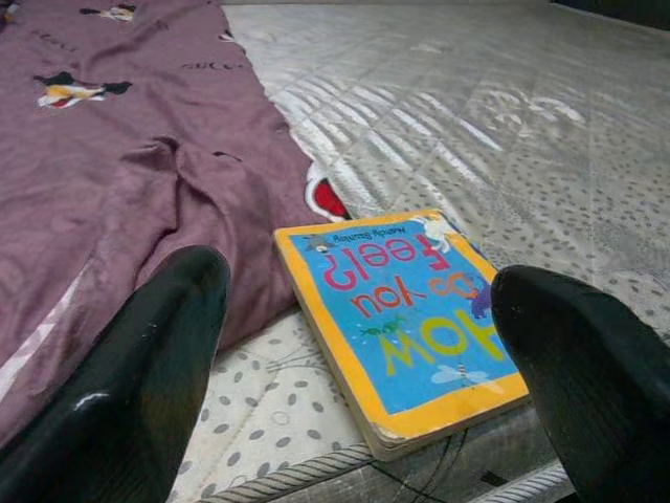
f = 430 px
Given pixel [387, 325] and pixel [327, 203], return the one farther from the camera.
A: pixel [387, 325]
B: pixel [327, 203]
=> B
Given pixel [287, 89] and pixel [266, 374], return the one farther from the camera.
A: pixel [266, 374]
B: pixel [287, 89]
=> B
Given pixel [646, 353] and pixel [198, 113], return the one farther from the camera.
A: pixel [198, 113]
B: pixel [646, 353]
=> A
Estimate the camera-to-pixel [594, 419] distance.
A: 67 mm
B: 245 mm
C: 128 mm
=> A
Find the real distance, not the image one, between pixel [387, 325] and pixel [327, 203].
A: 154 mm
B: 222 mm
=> A
